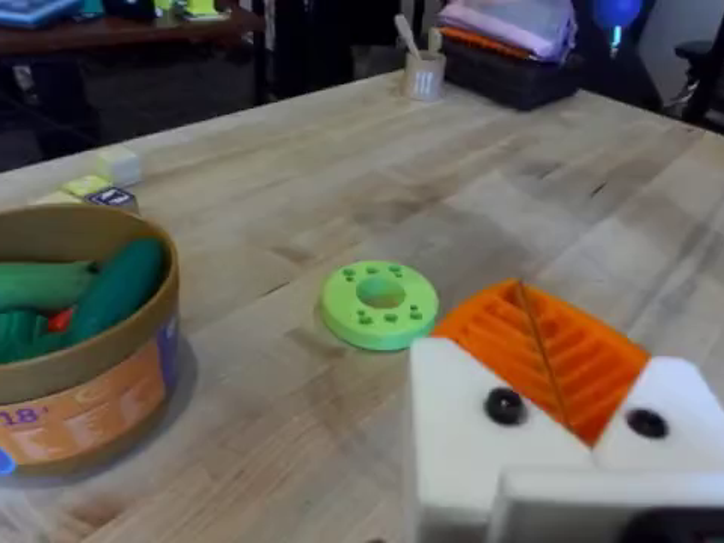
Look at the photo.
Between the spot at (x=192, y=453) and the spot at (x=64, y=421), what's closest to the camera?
The spot at (x=64, y=421)
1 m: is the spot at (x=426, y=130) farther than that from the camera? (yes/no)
No
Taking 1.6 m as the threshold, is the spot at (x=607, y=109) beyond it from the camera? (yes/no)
No
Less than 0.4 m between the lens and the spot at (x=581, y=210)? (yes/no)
No
